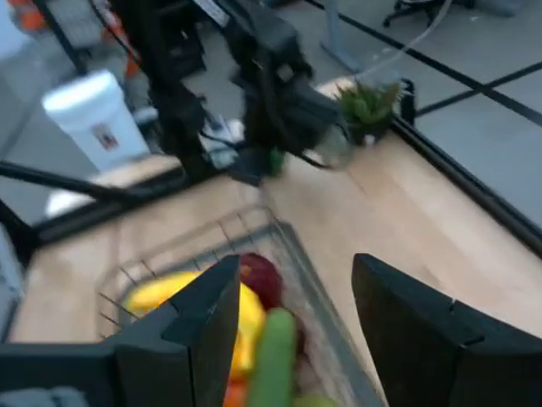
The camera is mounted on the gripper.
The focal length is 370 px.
In this picture, how far from the camera is the white bin at 106,113? -> Somewhere near 83.7 inches.
Find the distance between the surface at 373,215 and the camera. -> That's 21.4 inches.
What's the camera-distance offset of the surface at 125,68 beyond the surface at 180,84? -> I'd say 78.6 inches.
which is nearer, the surface at 508,31 or the surface at 517,221 -> The surface at 517,221 is in front.
how far the white bin at 106,113 from the surface at 125,68 -> About 25.5 inches apart.
